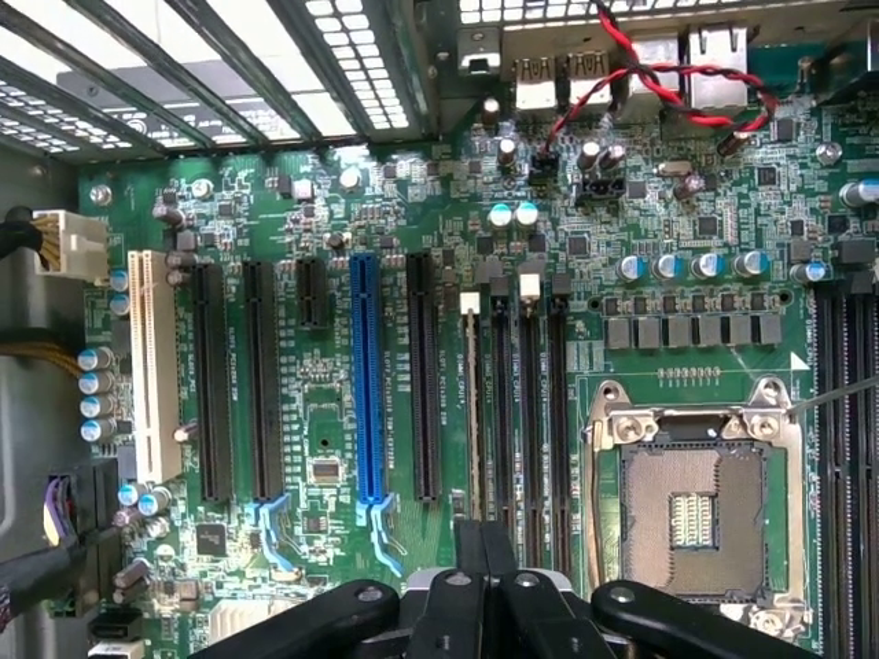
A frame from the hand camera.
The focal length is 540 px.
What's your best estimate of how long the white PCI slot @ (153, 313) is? 84 mm.
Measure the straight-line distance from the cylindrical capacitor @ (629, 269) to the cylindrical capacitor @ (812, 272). 61 mm.
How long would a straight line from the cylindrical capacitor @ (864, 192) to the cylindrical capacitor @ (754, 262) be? 42 mm.
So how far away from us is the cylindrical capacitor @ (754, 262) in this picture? 184 mm.
